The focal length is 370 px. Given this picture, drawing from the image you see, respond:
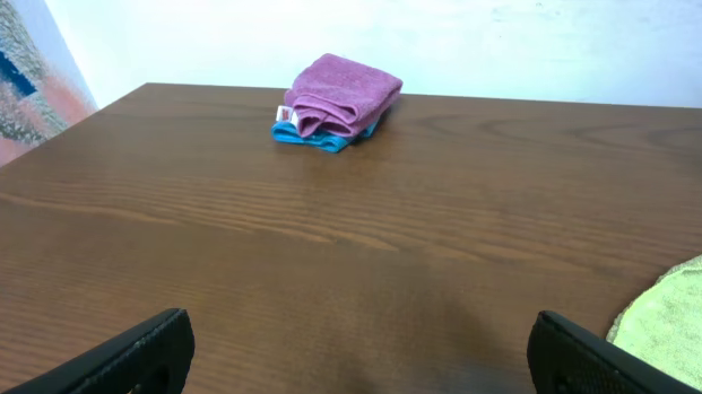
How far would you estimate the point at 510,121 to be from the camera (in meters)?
0.514

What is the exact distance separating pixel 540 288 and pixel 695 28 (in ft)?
1.575

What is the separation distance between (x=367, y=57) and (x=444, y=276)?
1.411ft

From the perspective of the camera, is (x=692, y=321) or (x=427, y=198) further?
(x=427, y=198)

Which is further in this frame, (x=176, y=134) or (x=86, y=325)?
(x=176, y=134)

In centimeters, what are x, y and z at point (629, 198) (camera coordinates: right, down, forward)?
(28.6, 0.1, 36.9)

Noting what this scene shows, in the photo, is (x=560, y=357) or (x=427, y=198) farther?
(x=427, y=198)

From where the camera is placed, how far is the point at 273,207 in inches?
15.23

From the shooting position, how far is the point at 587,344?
0.236 ft

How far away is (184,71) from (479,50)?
0.533m

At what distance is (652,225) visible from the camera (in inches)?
13.23

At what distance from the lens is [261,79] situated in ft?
2.220

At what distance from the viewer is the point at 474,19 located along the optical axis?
0.540 meters

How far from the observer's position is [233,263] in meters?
0.327

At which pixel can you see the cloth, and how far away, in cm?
(677, 323), 25.5 cm

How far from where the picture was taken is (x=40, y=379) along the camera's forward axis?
6.0cm

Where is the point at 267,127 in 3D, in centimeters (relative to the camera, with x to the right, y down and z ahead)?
(-12.1, -10.1, 53.3)

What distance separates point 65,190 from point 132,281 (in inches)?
8.11
